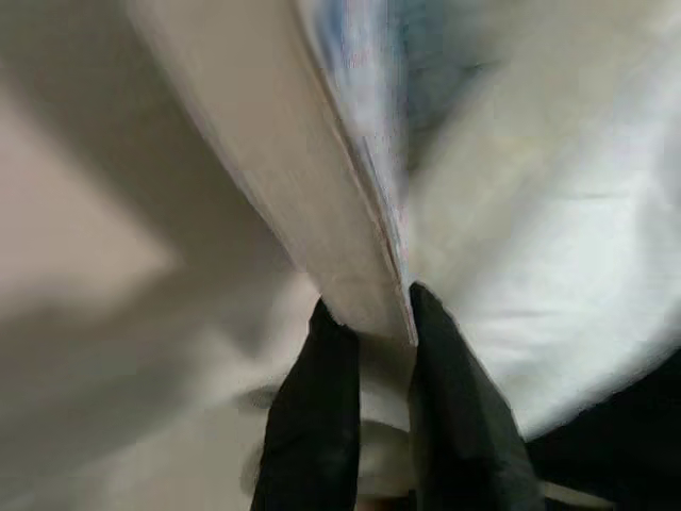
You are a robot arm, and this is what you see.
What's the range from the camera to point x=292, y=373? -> 70 mm.
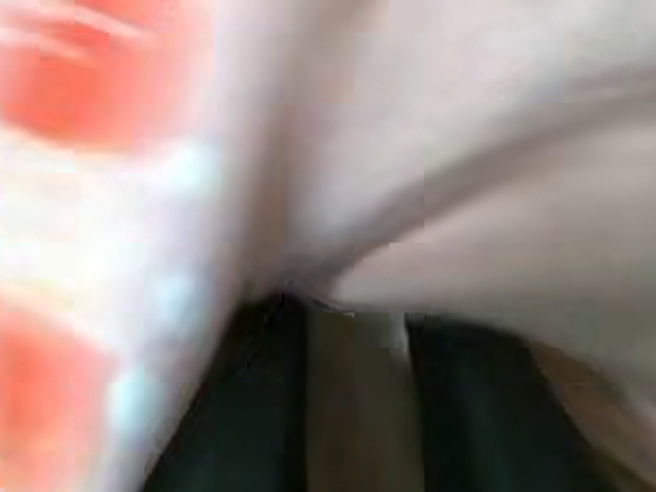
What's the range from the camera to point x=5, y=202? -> 90 mm.
